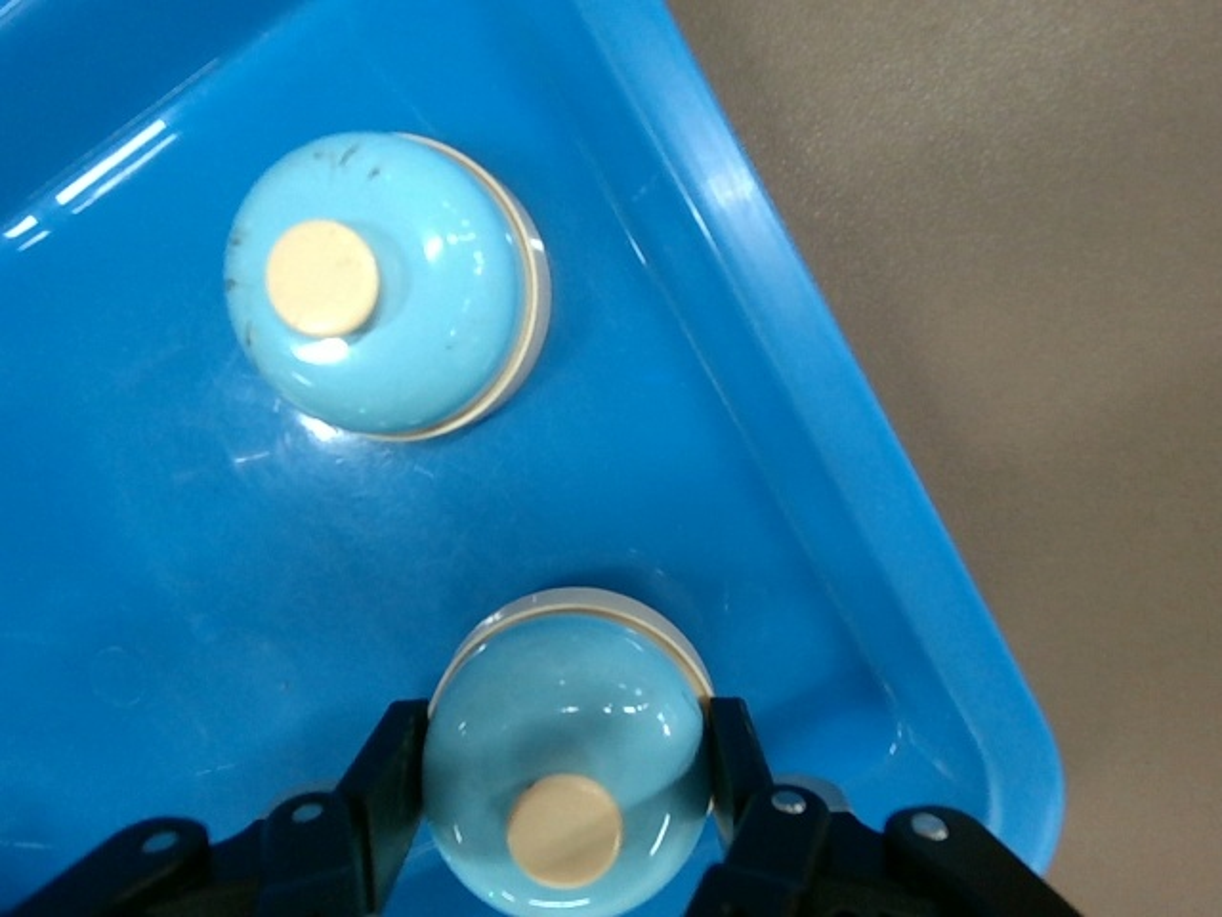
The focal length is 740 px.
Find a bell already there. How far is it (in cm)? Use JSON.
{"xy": [384, 287], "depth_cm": 12.9}
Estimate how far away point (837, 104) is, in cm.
15.6
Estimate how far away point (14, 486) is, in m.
0.186
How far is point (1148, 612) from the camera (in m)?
0.166
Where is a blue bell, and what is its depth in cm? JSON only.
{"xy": [564, 767], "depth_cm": 12.9}
